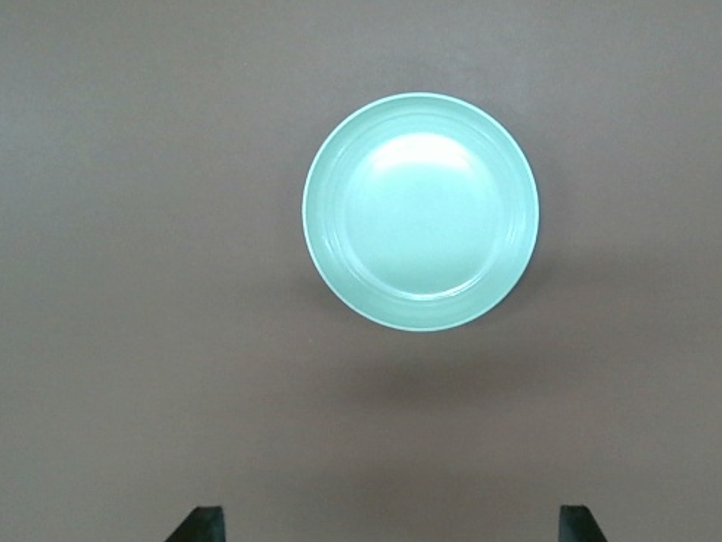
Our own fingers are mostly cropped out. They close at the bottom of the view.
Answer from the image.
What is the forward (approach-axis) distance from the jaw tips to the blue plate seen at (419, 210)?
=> approximately 33.8 centimeters
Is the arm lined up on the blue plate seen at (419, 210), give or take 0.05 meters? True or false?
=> false
